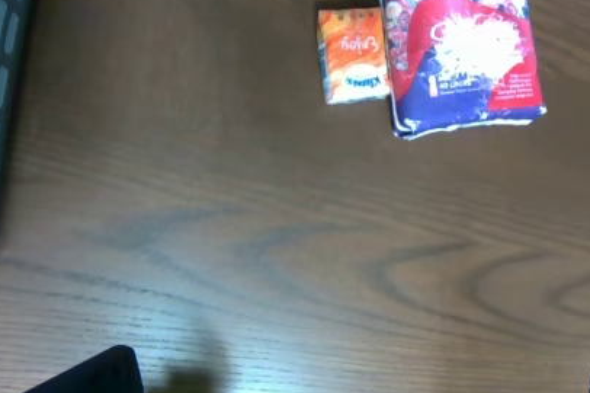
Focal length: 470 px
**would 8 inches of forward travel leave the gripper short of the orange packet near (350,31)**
Yes.

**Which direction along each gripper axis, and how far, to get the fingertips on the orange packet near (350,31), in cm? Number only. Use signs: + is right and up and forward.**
[-1, 3, 34]

